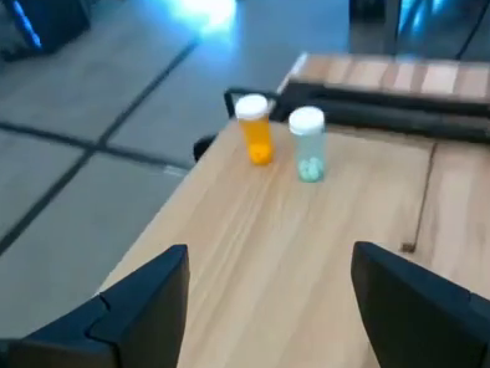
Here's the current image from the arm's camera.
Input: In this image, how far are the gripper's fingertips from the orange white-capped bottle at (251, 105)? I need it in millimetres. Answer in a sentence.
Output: I estimate 239mm.
